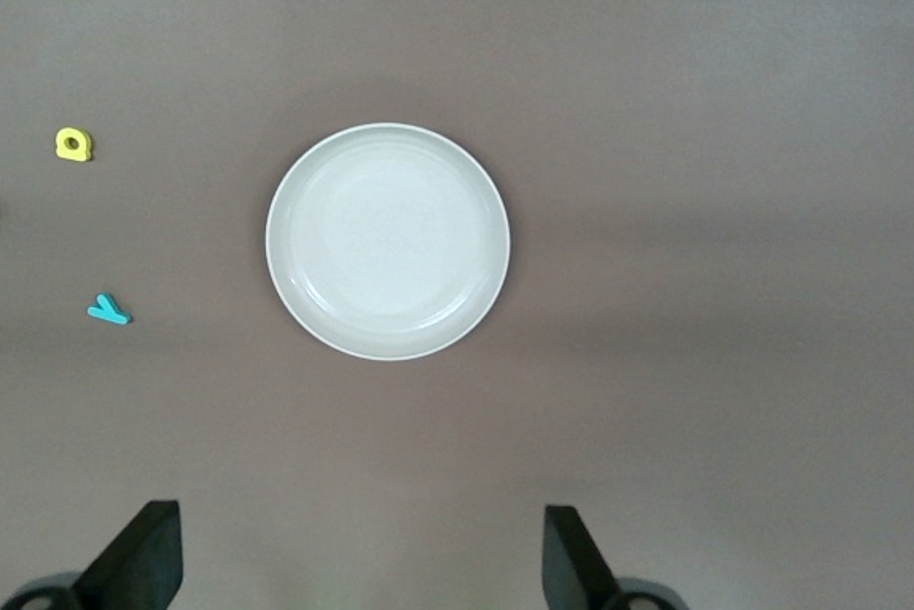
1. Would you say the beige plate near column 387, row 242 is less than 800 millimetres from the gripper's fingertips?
Yes.
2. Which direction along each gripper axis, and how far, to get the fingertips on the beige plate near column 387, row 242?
3 millimetres left, then 61 millimetres up, then 366 millimetres forward.
